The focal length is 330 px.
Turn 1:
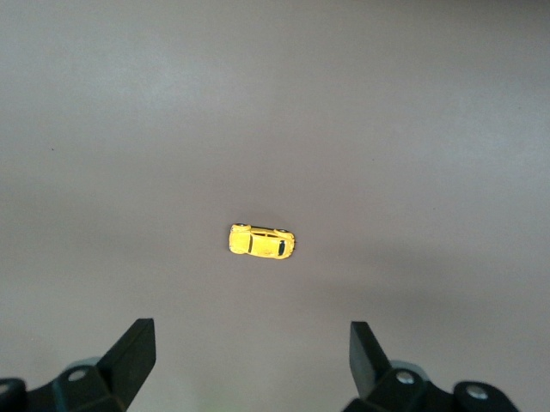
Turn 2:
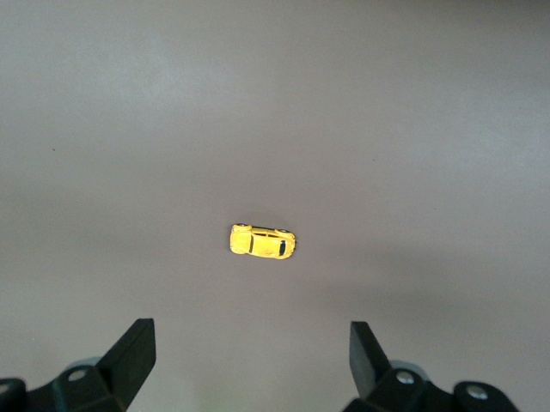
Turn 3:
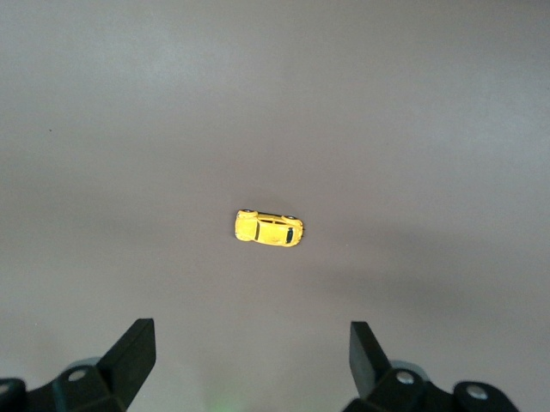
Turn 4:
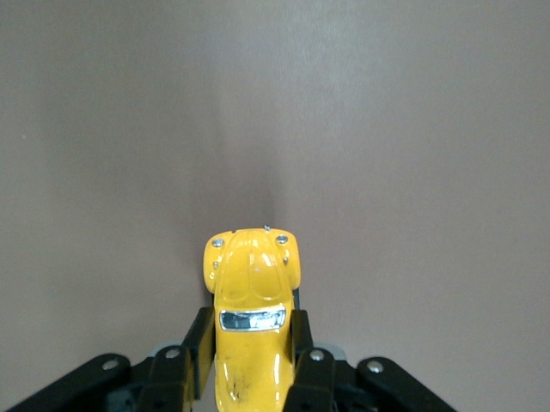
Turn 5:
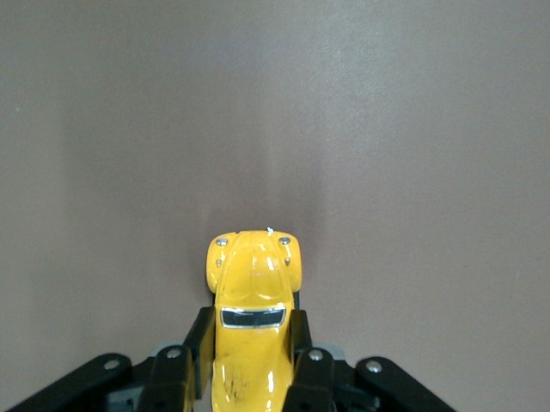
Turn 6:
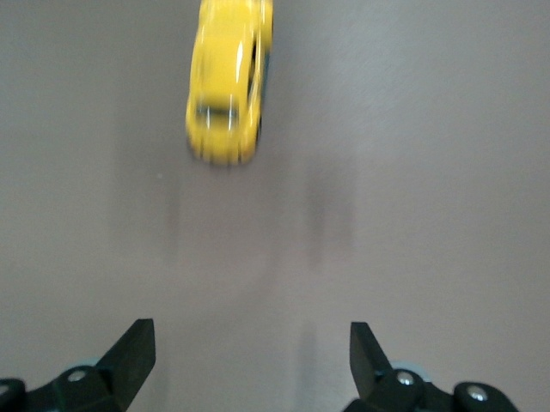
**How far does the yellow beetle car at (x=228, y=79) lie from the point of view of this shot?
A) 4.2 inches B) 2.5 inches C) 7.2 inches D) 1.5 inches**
C)

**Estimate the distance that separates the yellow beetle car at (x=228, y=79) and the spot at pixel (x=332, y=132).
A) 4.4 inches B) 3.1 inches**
B)

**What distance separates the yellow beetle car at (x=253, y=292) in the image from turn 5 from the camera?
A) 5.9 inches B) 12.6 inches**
A)

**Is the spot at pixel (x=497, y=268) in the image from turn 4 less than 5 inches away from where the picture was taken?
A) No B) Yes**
A)

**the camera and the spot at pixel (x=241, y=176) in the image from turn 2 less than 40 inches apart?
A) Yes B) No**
A)

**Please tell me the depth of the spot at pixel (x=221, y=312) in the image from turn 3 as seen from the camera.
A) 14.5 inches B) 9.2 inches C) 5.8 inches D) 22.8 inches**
D)

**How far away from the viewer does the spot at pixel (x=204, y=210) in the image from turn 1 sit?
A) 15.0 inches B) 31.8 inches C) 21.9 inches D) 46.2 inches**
C)

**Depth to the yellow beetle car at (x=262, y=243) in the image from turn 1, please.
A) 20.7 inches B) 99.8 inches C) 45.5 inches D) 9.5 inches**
A)

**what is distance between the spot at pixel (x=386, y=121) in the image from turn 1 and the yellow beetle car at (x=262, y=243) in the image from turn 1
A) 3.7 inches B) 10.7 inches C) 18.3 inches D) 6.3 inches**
B)

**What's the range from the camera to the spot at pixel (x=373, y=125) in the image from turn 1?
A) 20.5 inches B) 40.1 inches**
A)

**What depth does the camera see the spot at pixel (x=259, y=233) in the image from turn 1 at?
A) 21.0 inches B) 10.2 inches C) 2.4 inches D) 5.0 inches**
A)

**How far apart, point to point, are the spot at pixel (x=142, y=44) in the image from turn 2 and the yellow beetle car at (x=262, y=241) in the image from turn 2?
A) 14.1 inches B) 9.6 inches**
A)

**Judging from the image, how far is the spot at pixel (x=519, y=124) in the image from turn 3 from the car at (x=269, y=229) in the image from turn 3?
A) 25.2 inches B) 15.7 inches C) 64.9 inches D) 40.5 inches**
B)

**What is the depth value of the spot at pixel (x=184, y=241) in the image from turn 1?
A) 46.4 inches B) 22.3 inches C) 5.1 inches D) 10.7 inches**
B)

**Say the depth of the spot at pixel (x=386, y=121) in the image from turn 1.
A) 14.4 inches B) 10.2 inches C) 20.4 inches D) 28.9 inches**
C)

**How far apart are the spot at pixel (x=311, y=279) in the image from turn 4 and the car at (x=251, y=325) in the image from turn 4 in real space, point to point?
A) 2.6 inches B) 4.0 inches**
A)

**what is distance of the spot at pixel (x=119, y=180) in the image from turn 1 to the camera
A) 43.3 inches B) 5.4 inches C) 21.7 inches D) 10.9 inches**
C)

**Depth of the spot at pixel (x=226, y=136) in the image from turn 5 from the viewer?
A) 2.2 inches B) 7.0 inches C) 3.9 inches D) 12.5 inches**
B)

